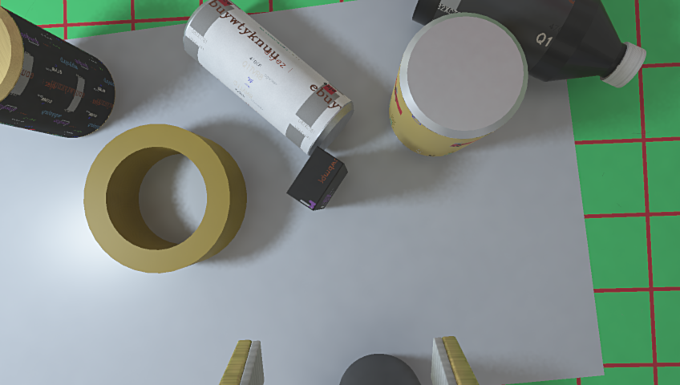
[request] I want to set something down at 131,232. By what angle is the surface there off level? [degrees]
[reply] 90
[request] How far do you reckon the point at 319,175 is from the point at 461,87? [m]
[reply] 0.101
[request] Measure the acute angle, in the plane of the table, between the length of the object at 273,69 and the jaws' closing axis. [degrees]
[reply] 41
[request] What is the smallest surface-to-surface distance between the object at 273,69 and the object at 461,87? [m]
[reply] 0.028
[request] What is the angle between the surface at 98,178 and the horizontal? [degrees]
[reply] 0
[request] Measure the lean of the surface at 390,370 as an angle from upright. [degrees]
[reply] 4
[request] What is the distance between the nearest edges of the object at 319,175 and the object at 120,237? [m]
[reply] 0.047
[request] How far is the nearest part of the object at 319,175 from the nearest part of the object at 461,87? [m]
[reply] 0.049
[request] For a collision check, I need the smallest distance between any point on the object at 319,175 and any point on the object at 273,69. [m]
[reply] 0.005
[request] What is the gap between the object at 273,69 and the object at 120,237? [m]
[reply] 0.041
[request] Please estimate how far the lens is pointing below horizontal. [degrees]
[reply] 87
